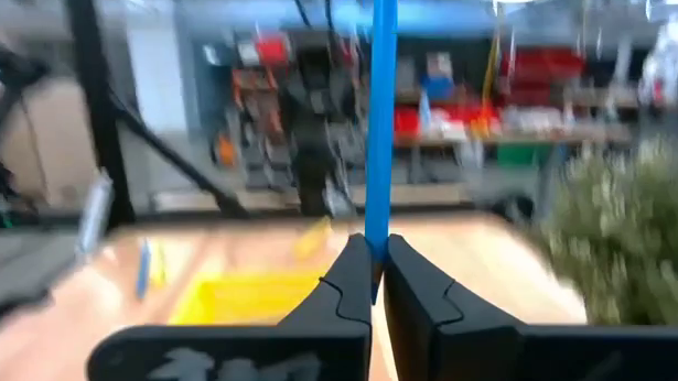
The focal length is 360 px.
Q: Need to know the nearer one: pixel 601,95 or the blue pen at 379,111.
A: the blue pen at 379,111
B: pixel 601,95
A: A
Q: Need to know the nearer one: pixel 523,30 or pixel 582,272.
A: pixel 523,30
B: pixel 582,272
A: B
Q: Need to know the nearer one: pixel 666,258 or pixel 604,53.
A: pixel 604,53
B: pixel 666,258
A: B
